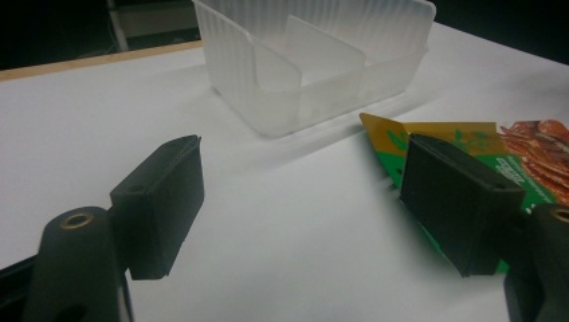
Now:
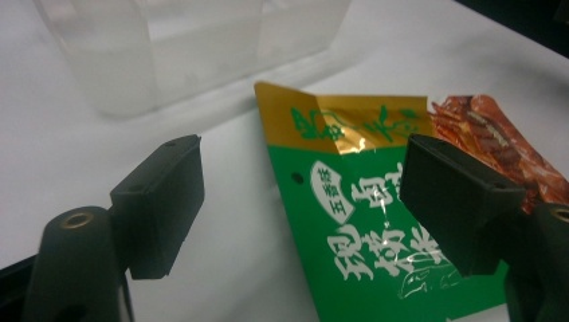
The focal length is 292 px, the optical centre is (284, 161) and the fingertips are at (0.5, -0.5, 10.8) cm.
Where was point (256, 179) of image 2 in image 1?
[368, 175]
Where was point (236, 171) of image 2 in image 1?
[353, 170]
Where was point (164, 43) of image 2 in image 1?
[308, 88]
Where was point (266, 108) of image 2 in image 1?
[370, 129]
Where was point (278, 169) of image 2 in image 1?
[387, 166]
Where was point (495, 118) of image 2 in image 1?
[564, 137]
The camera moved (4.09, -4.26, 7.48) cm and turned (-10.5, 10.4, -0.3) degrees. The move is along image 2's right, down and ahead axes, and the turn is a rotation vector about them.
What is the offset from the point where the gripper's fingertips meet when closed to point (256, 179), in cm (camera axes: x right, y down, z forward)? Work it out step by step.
Match in image 1: (368, 175)
Lens distortion: small
Without the rotation = (368, 175) rotated by (10.5, -10.4, 0.3) degrees = (313, 122)
Shift in x = 313 - 256 = 57 px
Pixels from centre = 313 - 284 = 29 px
Depth = (focal length · move right - pixels from centre · move ahead) / shift = (292 · 4.09 - 29 · 7.48) / 57 = (1194.28 - 216.92) / 57 = 977.36 / 57 = 17.1 cm
Right of the camera = (x - centre x) · depth / focal length = (256 - 284) · 17.1 / 292 = -1.6 cm
Down from the camera = (y - centre y) · depth / focal length = (179 - 161) · 17.1 / 292 = 1.1 cm
Offset = (right, down, depth) - fingertips = (-1.6, 1.1, 17.1) - (0.5, -0.5, 10.8) = (-2.1, 1.6, 6.3) cm
If I closed now, would that point be between the fingertips? no
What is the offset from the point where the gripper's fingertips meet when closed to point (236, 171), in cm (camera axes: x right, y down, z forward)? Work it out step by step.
Match in image 1: (353, 170)
Lens distortion: small
Without the rotation = (353, 170) rotated by (10.5, -10.4, 0.3) degrees = (299, 117)
Shift in x = 299 - 236 = 63 px
Pixels from centre = 299 - 284 = 15 px
Depth = (focal length · move right - pixels from centre · move ahead) / shift = (292 · 4.09 - 15 · 7.48) / 63 = (1194.28 - 112.2) / 63 = 1082.08 / 63 = 17.2 cm
Right of the camera = (x - centre x) · depth / focal length = (236 - 284) · 17.2 / 292 = -2.8 cm
Down from the camera = (y - centre y) · depth / focal length = (171 - 161) · 17.2 / 292 = 0.6 cm
Offset = (right, down, depth) - fingertips = (-2.8, 0.6, 17.2) - (0.5, -0.5, 10.8) = (-3.3, 1.1, 6.4) cm
If I closed now, would that point be between the fingertips? no
